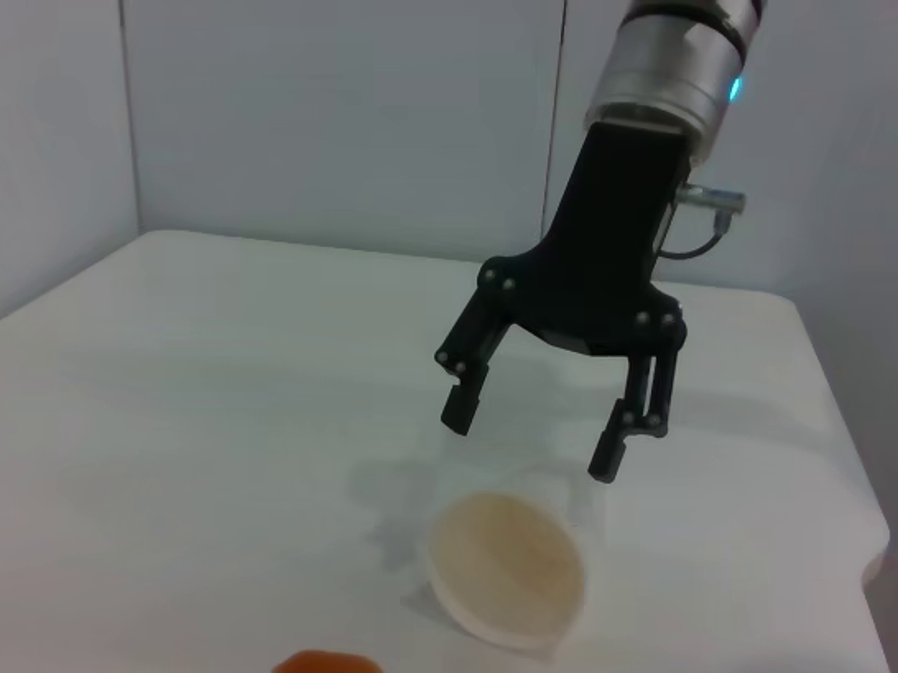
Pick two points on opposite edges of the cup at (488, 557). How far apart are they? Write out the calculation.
True size ≈ 7.7 cm
Edges: (433, 521), (575, 616)
Apparent size = √((575 - 433)² + (616 - 521)²) = 171 px
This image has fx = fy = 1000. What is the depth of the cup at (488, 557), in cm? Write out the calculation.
Depth = focal length × true size / apparent size = 1000 × 7.7 / 171 = 45.0 cm
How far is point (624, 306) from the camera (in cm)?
40.4
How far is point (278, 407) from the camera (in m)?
0.635
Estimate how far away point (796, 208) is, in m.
0.835
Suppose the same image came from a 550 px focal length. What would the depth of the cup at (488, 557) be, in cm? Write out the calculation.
Depth = focal length × true size / apparent size = 550 × 7.7 / 171 = 24.8 cm
